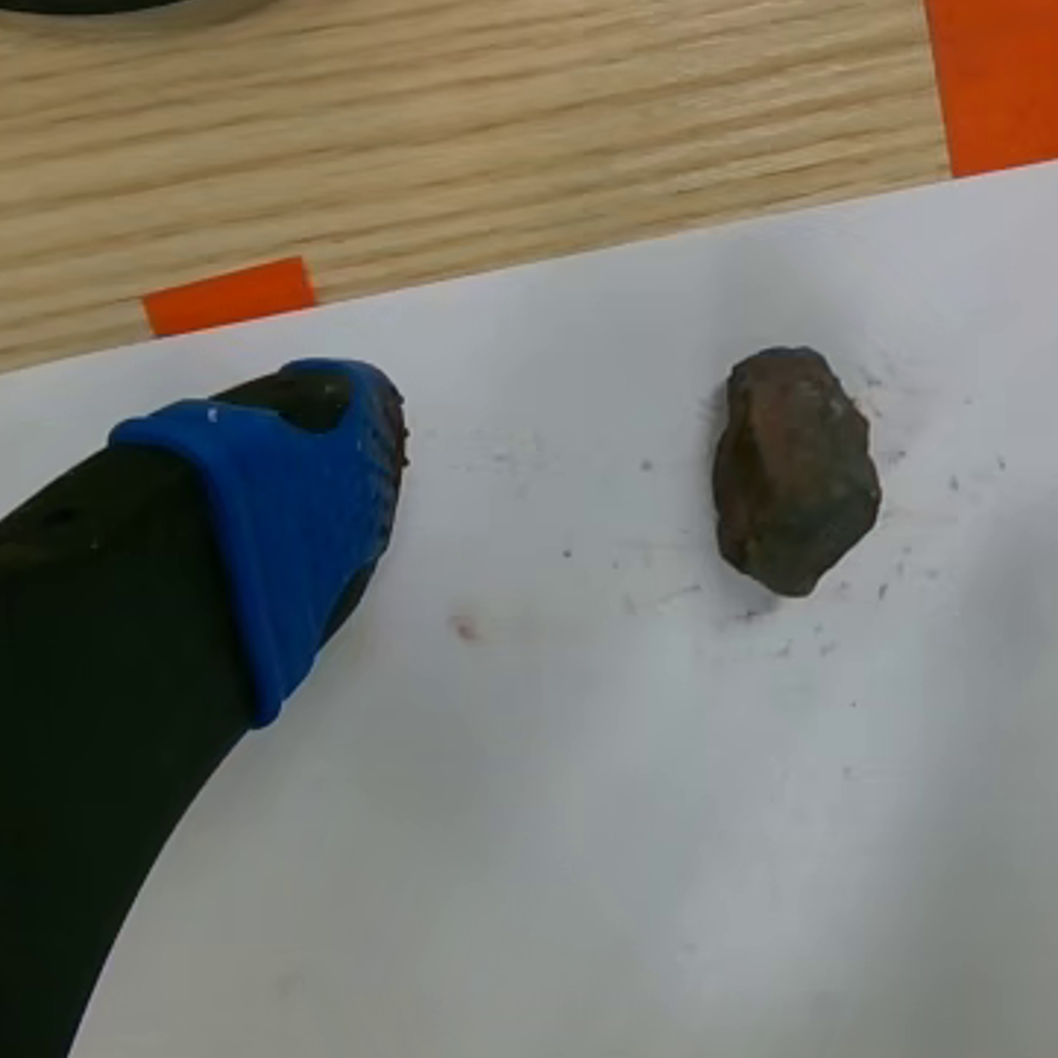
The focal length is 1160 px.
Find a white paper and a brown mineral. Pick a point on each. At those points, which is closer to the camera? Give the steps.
White paper: pixel (912, 851), depth ≈ 16.0 cm
Brown mineral: pixel (795, 470), depth ≈ 12.9 cm
Comparison: 12.9 < 16.0
Answer: brown mineral
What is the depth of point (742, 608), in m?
0.152
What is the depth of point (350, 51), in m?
0.137
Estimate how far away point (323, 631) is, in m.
0.112
